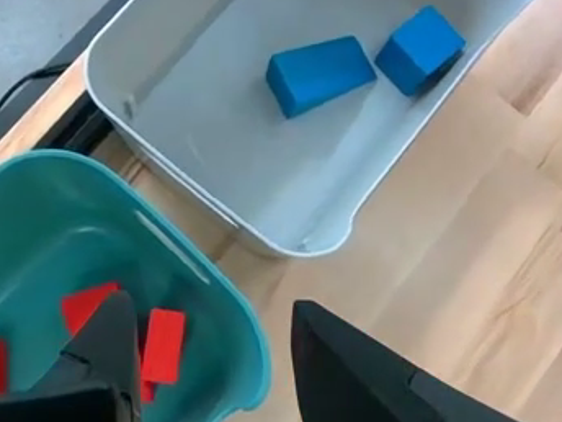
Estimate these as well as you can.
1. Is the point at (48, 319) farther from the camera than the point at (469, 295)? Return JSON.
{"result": false}
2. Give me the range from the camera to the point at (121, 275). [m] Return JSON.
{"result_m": 0.278}
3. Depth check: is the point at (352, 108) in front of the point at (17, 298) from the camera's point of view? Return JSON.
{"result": false}
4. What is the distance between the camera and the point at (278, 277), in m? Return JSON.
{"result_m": 0.295}
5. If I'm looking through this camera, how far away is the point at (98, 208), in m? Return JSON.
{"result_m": 0.267}
